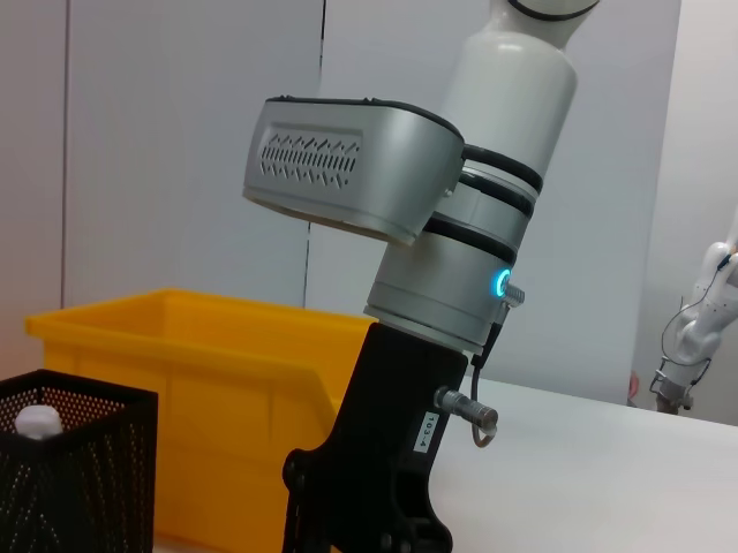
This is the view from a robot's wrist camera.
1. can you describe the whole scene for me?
a robot arm with a silver camera-like module and a black gripper comes down from the top of the frame. behind it are a yellow plastic bin and pale wall panels, with a black mesh container at the left. off to the right, past a white surface, part of another white robot arm is visible.
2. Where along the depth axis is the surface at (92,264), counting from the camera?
557 millimetres
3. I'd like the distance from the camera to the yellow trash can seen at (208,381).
377 millimetres
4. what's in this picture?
a white and silver robot arm with a black gripper reaches down over a white surface, next to a yellow plastic bin and a black mesh basket.
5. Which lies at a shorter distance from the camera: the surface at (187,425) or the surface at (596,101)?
The surface at (187,425)
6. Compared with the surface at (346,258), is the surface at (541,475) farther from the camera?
No
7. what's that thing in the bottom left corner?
it's a black mesh basket with a small white object in it.
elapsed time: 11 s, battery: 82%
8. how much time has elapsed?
11 seconds have elapsed.
